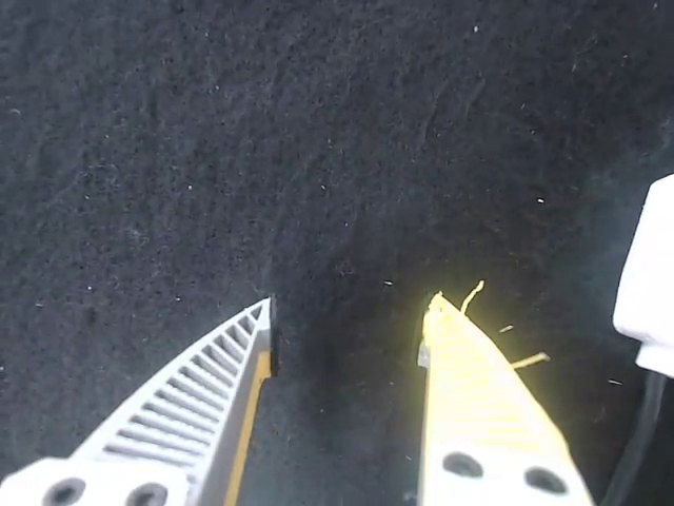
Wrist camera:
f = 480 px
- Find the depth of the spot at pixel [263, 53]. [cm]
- about 14.9 cm
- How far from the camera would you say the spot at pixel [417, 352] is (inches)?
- about 5.7 in
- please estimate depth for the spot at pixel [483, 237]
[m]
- about 0.146 m
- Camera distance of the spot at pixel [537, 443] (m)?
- about 0.081 m
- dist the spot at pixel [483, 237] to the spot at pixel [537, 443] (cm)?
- about 7.5 cm
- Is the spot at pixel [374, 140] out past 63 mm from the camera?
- yes
